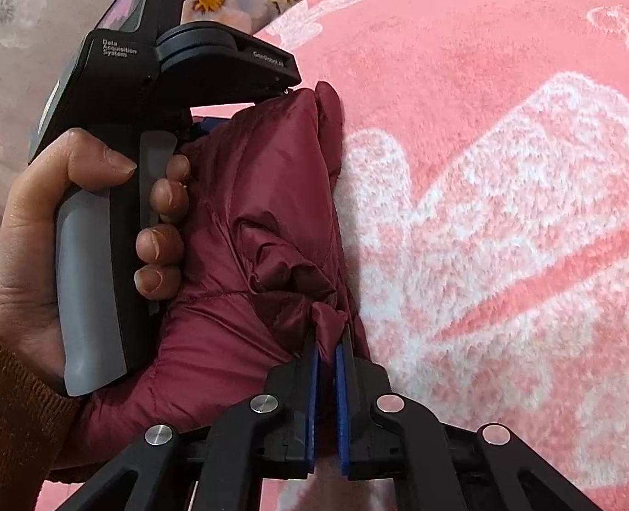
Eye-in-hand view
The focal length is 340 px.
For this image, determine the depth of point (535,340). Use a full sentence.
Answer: Looking through the camera, point (535,340) is about 8.2 cm away.
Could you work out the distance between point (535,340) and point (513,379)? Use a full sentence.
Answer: The direct distance between point (535,340) and point (513,379) works out to 1.3 cm.
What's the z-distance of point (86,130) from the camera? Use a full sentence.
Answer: Seen from the camera, point (86,130) lies at a depth of 11.2 cm.
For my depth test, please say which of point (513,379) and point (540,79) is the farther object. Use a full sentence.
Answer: Between point (513,379) and point (540,79), the object deeper in the scene is point (540,79).
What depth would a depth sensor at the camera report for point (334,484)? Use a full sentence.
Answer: From the viewpoint of this photo, point (334,484) is 9.4 cm away.
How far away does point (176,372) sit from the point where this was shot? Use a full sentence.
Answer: Point (176,372) lies at roughly 11.6 cm from the camera.
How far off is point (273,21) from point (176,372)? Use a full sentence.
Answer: The actual distance between point (176,372) and point (273,21) is close to 73.4 cm.
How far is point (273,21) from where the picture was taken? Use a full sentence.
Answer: The picture puts point (273,21) at a depth of 60.4 cm.
